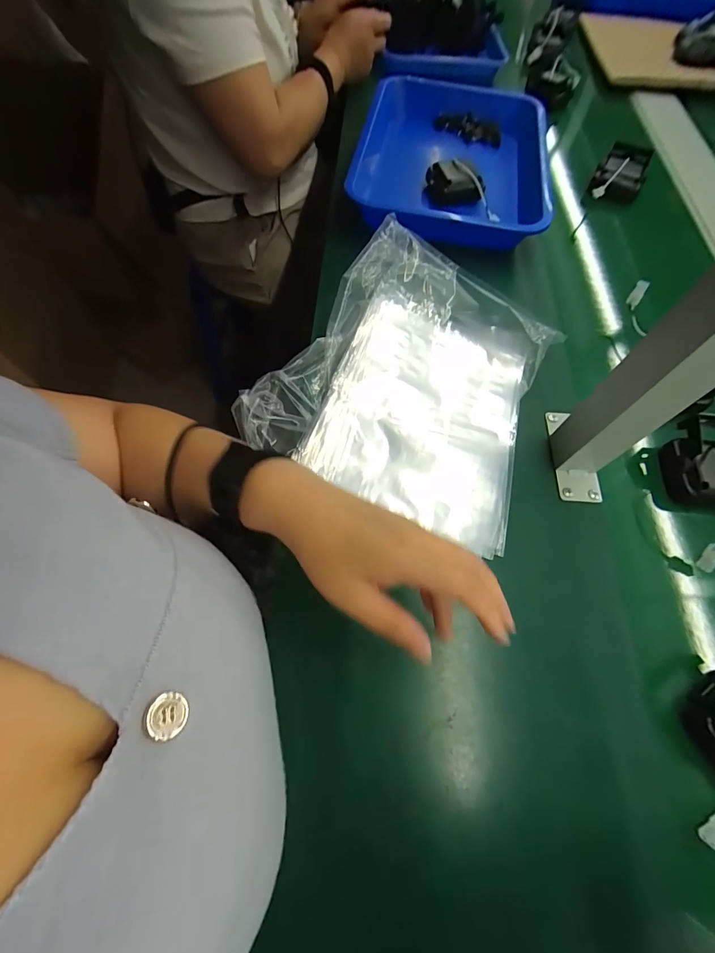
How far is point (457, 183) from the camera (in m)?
0.548
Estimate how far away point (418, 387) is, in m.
0.369
